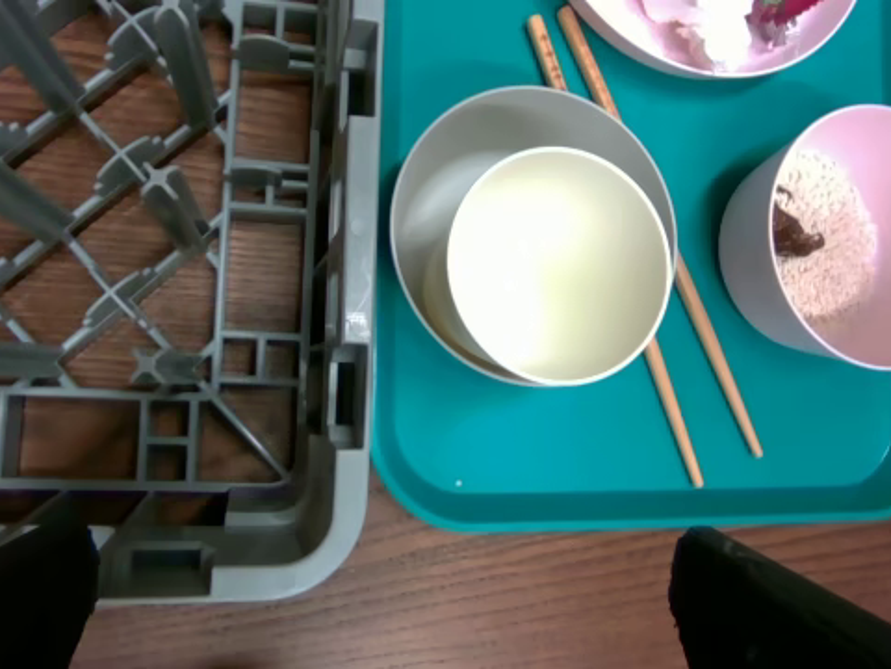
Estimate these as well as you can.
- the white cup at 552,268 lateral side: right
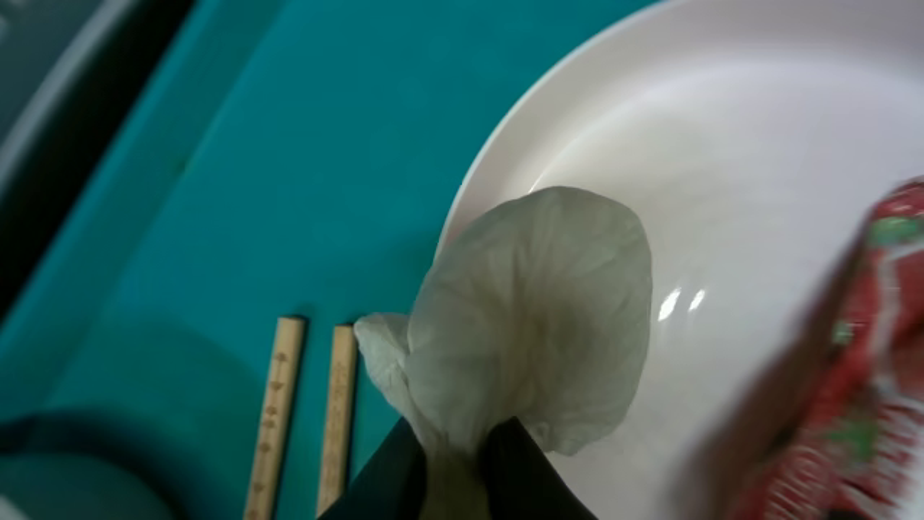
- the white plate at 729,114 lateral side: right
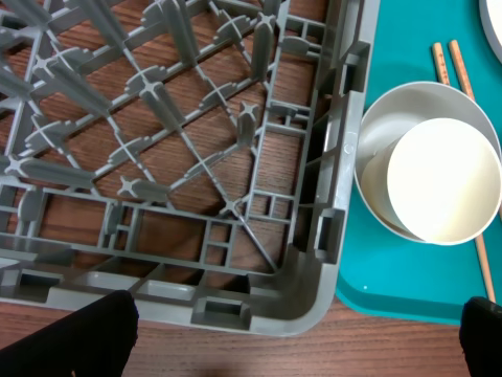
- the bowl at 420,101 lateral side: right
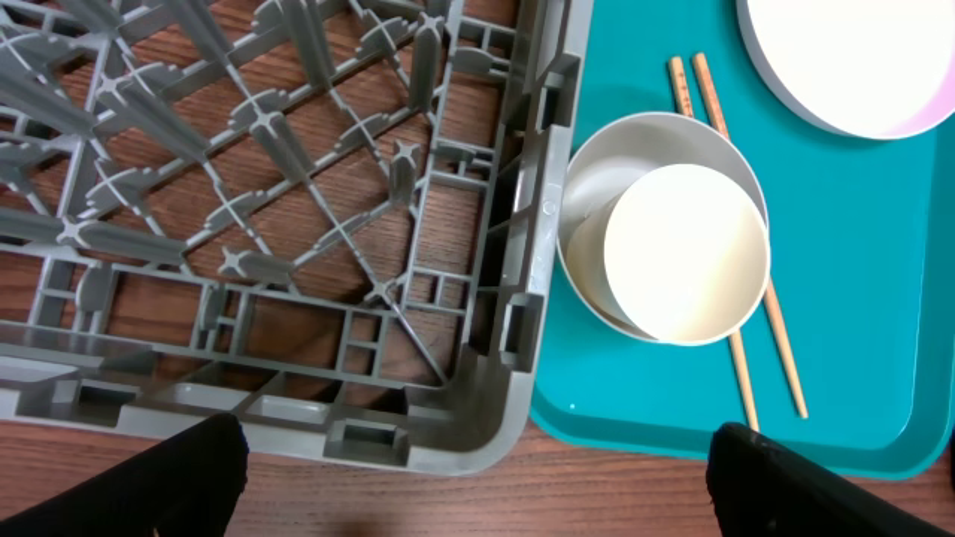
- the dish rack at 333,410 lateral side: left
